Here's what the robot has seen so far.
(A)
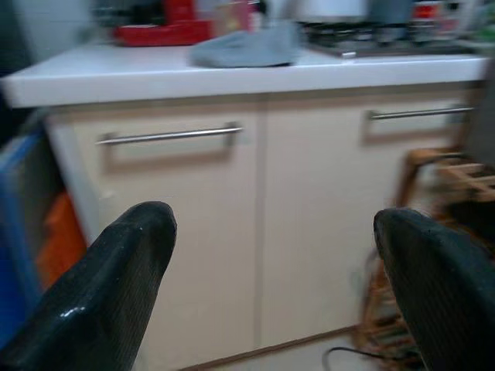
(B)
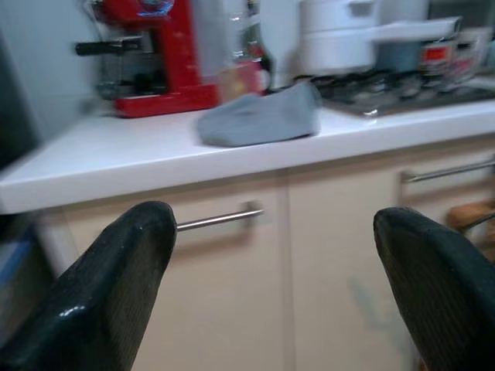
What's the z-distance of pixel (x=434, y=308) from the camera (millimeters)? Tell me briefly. Looks like 71 millimetres.
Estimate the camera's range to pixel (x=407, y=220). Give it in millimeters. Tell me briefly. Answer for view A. 86 millimetres from the camera.
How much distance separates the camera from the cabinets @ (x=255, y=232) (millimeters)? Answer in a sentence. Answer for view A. The depth is 599 millimetres.
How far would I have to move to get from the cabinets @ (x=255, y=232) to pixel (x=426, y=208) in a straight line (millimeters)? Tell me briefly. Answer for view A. Roughly 371 millimetres.
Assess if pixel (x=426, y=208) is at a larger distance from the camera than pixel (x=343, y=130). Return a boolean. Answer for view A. true
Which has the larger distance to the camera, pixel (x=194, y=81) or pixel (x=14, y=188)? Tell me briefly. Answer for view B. Pixel (x=194, y=81).
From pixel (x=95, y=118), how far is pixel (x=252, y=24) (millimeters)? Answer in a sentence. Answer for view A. The distance is about 393 millimetres.
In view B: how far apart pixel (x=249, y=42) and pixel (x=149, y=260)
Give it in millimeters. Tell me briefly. Around 805 millimetres, point to point.
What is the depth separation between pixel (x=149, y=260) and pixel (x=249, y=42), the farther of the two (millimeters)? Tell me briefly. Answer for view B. 709 millimetres farther.
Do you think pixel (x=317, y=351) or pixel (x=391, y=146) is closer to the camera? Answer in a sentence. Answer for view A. The closer one is pixel (x=391, y=146).
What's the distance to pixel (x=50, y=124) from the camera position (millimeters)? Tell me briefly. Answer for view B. Roughly 857 millimetres from the viewpoint.
